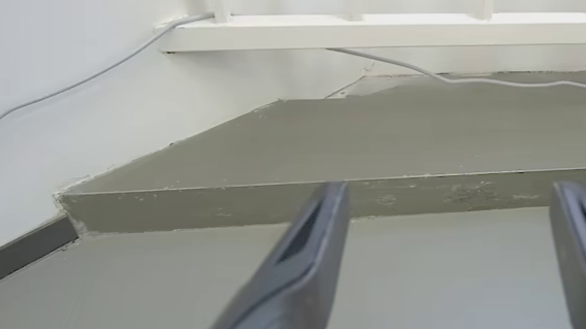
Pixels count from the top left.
**Work out which of pixel [219, 63] and pixel [408, 305] is closer to the camera.**
pixel [408, 305]

**What is the distance between the camera and pixel [433, 19]? In cm, please. Round it.**
approximately 72 cm

**How far back from the lens is pixel [91, 94]? In cm, please. Round it.**
approximately 76 cm

**Please report the distance between the lens and pixel [143, 111]. In cm, please. Round it.**
approximately 82 cm

**How far does pixel [107, 167] lie from the point of view of this shot? In cm, please. Round it.**
approximately 83 cm

